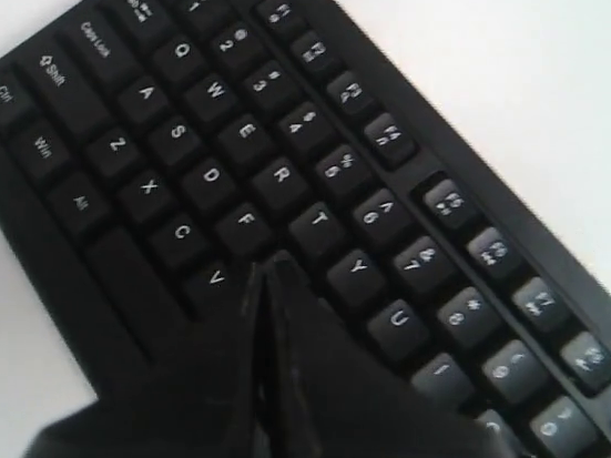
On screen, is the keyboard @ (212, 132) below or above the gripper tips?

In the photo, the keyboard @ (212, 132) is above the gripper tips.

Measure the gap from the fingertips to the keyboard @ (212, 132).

Around 8.3 centimetres to the keyboard @ (212, 132).

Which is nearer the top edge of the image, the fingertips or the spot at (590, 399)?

The fingertips are closer to the top edge than the spot at (590, 399).

